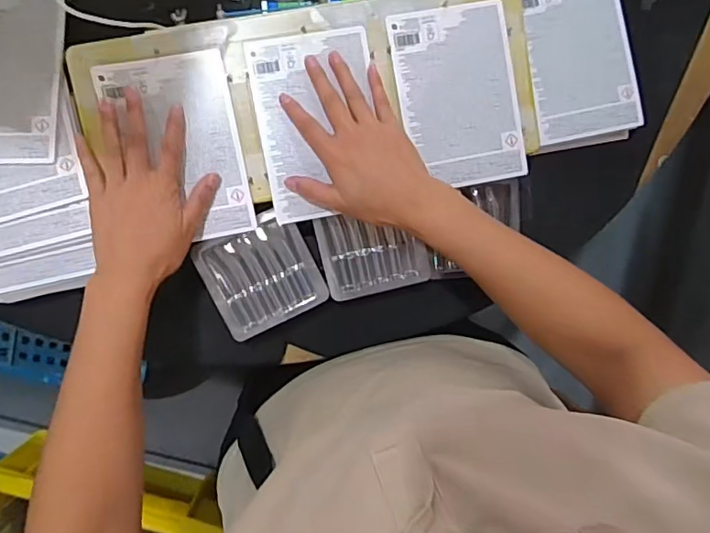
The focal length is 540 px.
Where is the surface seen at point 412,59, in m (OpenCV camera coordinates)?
(0.055, -0.197, 0.512)

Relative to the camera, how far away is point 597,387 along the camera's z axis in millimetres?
403

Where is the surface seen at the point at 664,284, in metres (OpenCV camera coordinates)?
(0.798, 0.046, 1.379)

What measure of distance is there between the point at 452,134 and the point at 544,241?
0.40 m

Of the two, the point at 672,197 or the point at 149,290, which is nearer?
the point at 149,290

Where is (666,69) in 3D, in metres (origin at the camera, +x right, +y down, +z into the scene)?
(0.343, -0.218, 0.591)

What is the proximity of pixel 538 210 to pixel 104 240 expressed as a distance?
2.071 feet

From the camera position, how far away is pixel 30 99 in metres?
0.49

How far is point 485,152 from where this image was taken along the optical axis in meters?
0.53

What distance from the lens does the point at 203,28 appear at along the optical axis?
0.50 meters

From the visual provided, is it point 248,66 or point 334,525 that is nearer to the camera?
point 334,525

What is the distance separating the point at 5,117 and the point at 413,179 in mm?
375

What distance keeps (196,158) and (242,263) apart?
0.11 m

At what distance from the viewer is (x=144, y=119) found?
487 mm

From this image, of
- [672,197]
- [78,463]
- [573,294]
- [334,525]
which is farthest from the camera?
[672,197]

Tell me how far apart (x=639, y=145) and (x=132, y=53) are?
0.59m

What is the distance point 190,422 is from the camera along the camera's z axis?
1057mm

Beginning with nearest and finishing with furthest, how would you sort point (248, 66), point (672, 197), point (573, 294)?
point (573, 294), point (248, 66), point (672, 197)

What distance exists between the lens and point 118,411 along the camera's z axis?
40.7 centimetres

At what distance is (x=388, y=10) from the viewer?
506 mm

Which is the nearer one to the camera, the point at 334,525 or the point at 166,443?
the point at 334,525

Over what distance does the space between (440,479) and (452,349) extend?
0.24m

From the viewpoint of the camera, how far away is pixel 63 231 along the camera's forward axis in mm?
493
